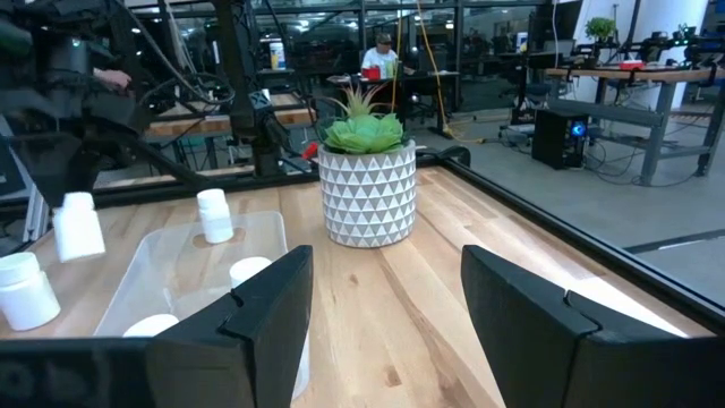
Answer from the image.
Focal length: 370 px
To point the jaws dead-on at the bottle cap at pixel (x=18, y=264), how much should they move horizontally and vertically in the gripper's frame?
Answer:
Left: 34.4 cm; down: 12.6 cm.
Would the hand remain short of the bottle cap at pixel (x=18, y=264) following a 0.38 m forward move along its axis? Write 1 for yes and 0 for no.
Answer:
0
